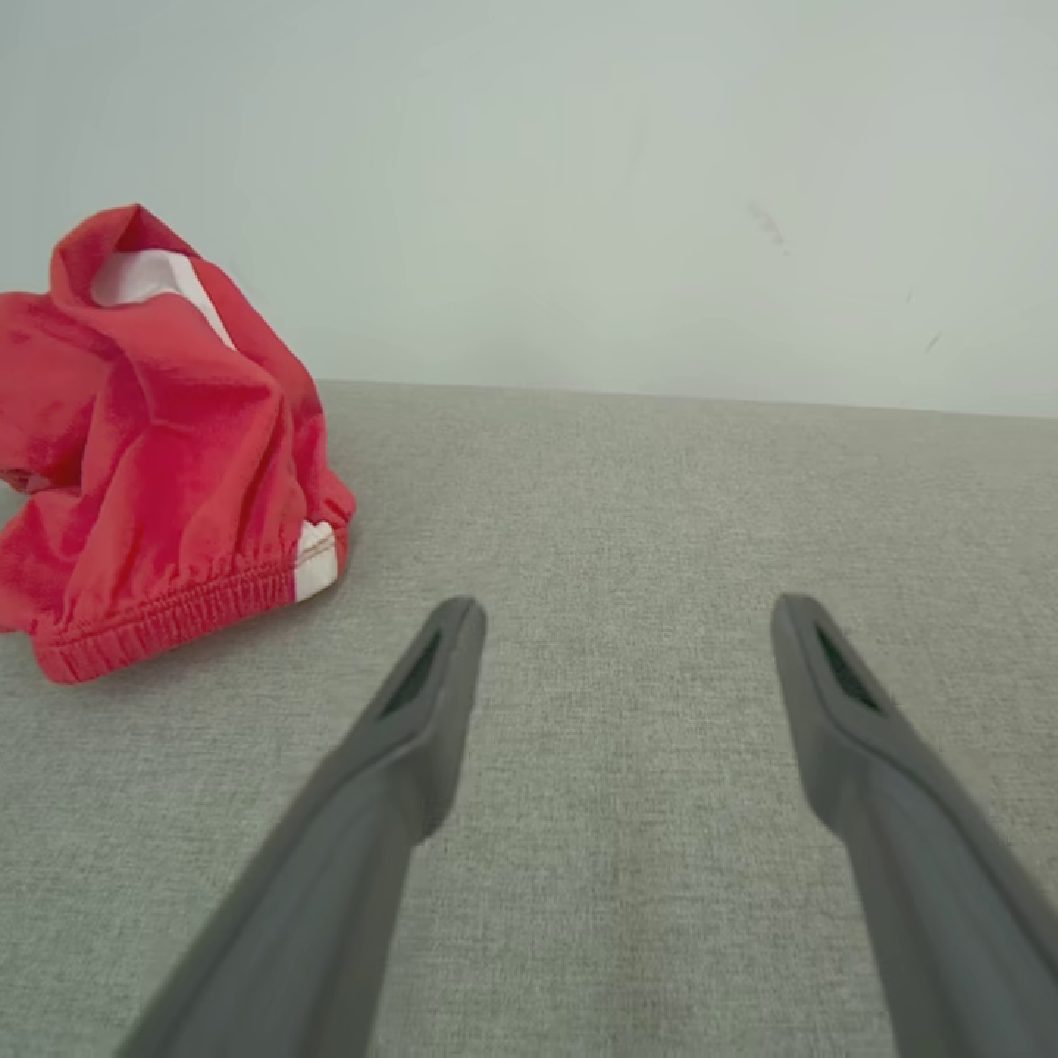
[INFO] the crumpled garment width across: 4.5 in
